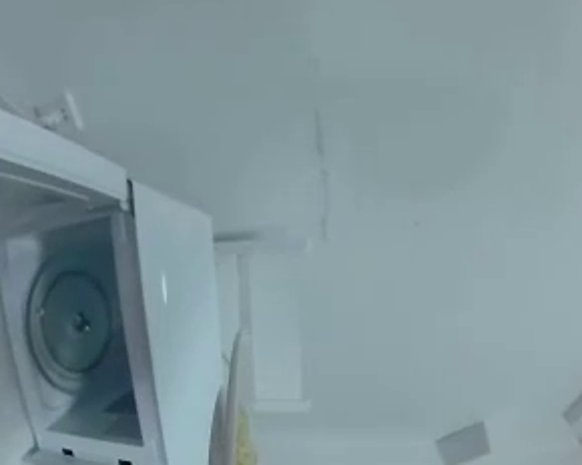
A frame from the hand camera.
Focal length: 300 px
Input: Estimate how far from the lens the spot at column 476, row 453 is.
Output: 99.6 cm
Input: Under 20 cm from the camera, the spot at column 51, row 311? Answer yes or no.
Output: no
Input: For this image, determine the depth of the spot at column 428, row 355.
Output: 90.2 cm
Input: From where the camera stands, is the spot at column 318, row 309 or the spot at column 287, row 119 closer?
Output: the spot at column 287, row 119
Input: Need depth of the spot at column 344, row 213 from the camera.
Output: 69.6 cm
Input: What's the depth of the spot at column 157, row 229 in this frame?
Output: 33.8 cm
